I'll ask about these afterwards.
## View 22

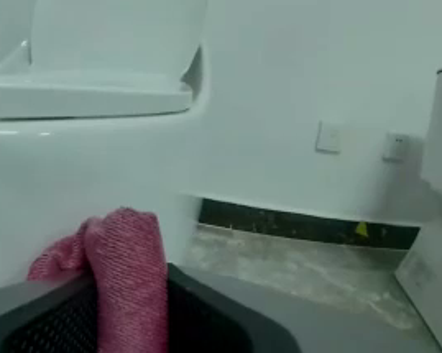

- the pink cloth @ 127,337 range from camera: 9.0 cm
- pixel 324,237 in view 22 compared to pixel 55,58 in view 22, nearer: pixel 55,58 in view 22
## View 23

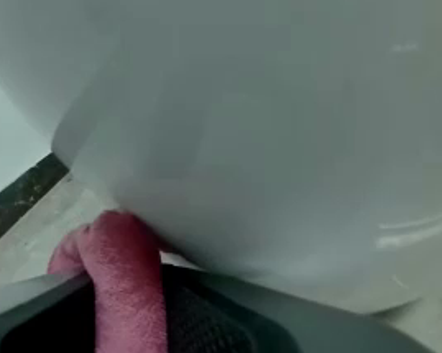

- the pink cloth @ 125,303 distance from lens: 8.1 cm
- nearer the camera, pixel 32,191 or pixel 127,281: pixel 127,281
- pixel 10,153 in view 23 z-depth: 55.5 cm
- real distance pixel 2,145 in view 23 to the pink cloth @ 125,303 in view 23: 74.9 cm
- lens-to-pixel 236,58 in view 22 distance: 71.1 cm
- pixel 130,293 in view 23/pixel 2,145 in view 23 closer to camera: pixel 130,293 in view 23
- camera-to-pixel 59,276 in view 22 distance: 8.4 cm
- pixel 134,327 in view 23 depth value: 8.1 cm
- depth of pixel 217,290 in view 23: 8.3 cm
